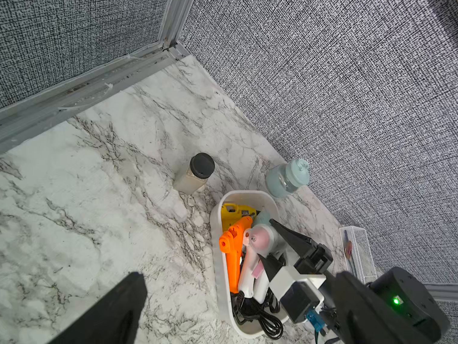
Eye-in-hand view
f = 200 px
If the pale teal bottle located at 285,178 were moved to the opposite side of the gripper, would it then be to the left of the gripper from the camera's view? yes
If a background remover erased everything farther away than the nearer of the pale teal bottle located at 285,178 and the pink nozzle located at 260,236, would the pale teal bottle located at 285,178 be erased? yes
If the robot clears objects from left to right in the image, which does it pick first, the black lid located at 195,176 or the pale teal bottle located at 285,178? the black lid
